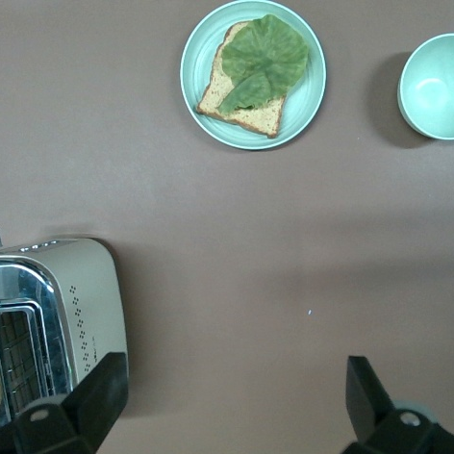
> My hand camera: how far up or down to the blue plate located at (x=303, y=100) from my aim? Answer in a sentence.
You need 22.0 centimetres up.
> Exercise: find the lateral displacement from the fingertips to the toaster. Answer in a sentence.
My estimate is 21.5 centimetres to the left.
> distance left right from fingers to the blue plate located at (x=303, y=100)? Tell me briefly.
Something like 7.0 centimetres to the right.
> The toaster: how far in front of the fingers, along the direction the hand points? Tell me briefly.
21.5 centimetres ahead.
